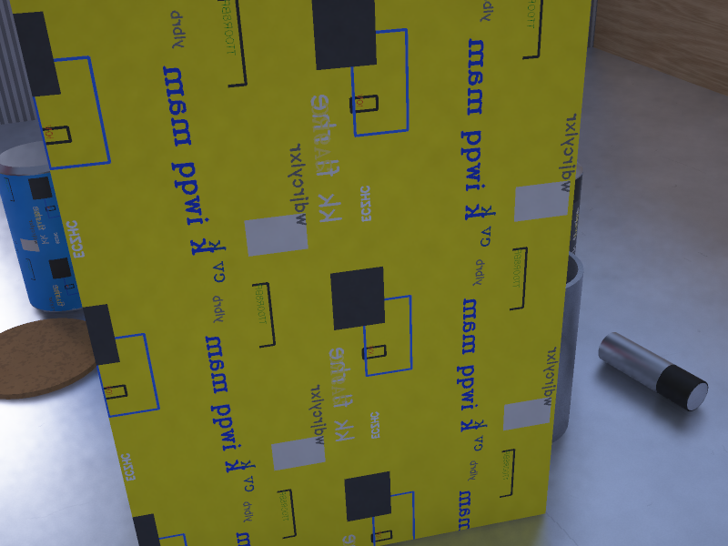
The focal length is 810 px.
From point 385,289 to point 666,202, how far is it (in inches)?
20.41

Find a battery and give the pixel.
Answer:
[653,371]

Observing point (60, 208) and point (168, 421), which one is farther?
point (168, 421)

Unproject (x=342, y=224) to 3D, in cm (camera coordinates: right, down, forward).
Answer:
(-0.9, -2.0, 32.7)

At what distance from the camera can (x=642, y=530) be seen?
419 millimetres

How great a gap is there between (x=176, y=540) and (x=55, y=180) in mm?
185

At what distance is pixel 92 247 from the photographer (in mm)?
310

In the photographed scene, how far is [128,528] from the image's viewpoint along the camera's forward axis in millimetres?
434

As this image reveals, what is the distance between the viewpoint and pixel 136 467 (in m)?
0.361

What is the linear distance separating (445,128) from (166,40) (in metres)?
0.109

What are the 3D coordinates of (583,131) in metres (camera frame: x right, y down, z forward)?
(0.260, -0.168, 0.965)

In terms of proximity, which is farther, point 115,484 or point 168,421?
point 115,484

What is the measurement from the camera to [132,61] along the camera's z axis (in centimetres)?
28.2

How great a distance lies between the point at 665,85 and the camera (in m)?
1.120

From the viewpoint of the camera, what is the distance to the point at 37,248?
605 mm

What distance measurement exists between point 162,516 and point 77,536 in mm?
83

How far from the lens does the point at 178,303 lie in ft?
1.077

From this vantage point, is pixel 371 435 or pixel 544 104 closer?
pixel 544 104
